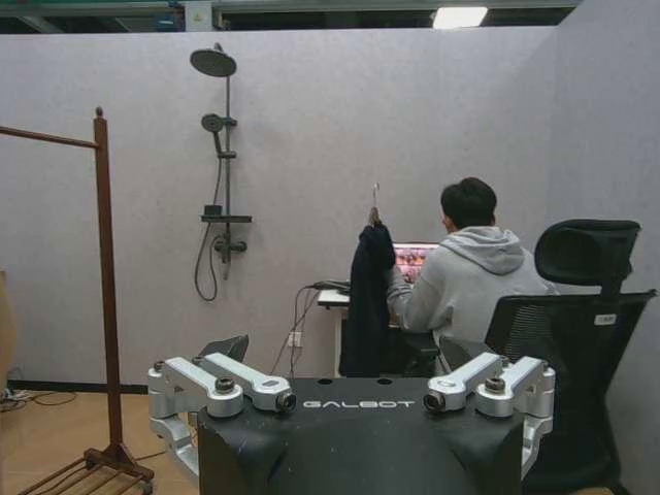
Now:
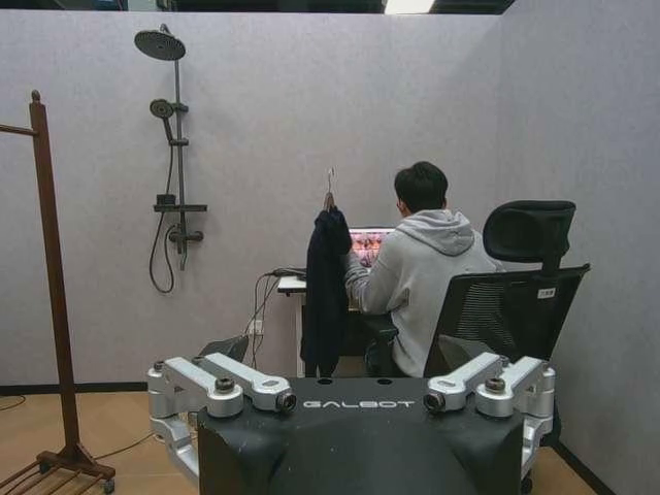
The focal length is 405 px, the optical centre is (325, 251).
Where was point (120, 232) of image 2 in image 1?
[169, 240]
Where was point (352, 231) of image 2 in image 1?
[395, 246]
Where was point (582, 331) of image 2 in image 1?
[645, 362]
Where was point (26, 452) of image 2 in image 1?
[75, 447]
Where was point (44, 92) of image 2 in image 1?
[107, 108]
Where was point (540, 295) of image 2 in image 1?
[598, 321]
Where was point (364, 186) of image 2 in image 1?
[408, 200]
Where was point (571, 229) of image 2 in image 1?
[634, 251]
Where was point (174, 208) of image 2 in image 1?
[220, 219]
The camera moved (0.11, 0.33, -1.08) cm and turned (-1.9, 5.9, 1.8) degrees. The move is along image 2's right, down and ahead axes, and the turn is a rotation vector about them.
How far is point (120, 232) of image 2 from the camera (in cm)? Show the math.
In image 1: (169, 240)
Lens distortion: small
Corrected for the turn = (169, 240) rotated by (1.9, -5.9, -1.8) degrees = (118, 232)
Parallax in x = 118 − 120 = -2 px, too small to triangulate
Depth ≈ 234.4 cm
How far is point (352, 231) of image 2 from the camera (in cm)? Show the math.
In image 1: (395, 246)
Lens distortion: small
Corrected for the turn = (395, 246) rotated by (1.9, -5.9, -1.8) degrees = (352, 231)
Parallax in x = 352 − 352 = 0 px, too small to triangulate
Depth ≈ 218.9 cm
